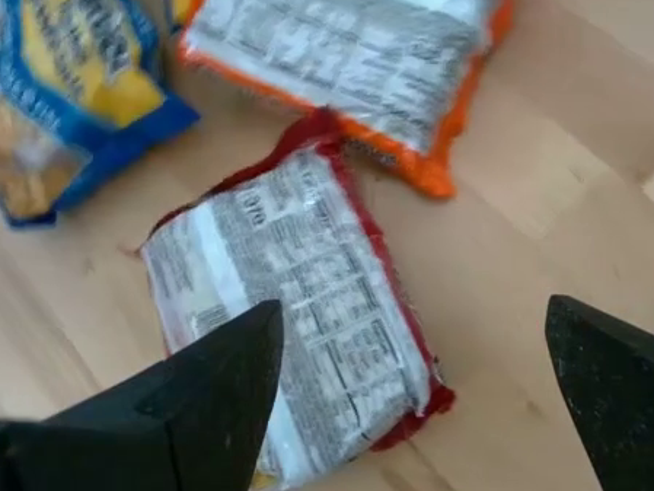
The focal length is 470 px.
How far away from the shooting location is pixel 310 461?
6.81 inches

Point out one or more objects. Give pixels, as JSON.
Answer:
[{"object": "dark red packet", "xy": [293, 321]}]

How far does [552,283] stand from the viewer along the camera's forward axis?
0.186 metres

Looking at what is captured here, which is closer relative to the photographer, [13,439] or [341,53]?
[13,439]

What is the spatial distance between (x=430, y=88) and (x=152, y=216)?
0.486 feet

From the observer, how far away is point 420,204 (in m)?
0.206

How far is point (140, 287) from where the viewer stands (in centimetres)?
23.8

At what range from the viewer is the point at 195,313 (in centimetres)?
19.5

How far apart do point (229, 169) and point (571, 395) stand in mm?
185

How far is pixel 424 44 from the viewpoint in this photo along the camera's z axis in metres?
0.182

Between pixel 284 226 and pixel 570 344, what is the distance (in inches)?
4.83

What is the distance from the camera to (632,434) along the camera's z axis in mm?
74

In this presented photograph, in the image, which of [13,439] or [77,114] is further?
[77,114]

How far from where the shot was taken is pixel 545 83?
0.200m

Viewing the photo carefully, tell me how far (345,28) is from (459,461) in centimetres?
17.9

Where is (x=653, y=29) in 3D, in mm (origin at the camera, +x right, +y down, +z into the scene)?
(142, -94, 190)

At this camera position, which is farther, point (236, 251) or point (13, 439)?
point (236, 251)

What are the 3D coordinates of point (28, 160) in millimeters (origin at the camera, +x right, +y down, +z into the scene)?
(-142, -40, 238)
